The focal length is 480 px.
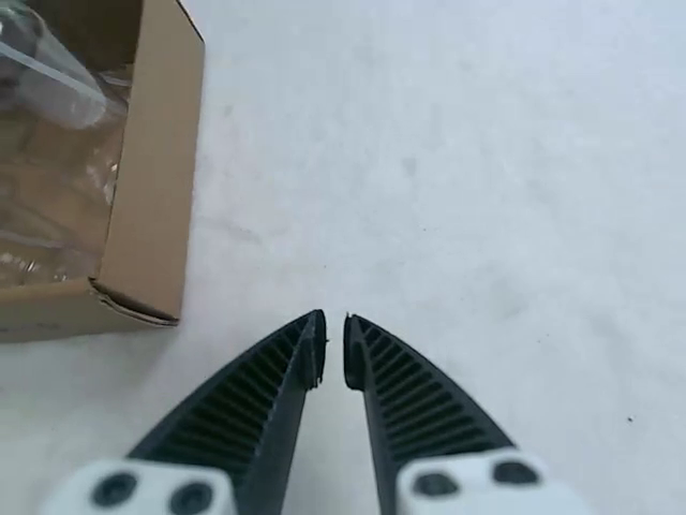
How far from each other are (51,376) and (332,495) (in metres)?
0.129

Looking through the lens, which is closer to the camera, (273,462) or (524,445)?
(273,462)

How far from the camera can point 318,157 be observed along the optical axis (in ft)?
0.709

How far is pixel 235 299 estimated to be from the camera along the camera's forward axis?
198mm

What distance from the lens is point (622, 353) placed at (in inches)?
6.38

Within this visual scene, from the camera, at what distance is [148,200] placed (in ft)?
0.599

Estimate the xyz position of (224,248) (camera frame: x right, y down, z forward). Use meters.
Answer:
(-0.054, -0.004, 0.208)

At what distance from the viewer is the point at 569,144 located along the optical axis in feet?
0.638

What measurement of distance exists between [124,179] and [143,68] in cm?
5.0

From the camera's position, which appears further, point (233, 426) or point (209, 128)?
point (209, 128)

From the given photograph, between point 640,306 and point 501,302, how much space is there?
0.150 feet

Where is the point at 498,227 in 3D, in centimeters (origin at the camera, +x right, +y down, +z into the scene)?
(5.7, -1.2, 18.7)

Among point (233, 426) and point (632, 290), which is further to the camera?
point (632, 290)

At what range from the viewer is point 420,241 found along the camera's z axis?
0.191 meters

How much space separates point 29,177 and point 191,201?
10.0 cm

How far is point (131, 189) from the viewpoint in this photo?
17.3 centimetres

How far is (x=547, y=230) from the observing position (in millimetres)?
183
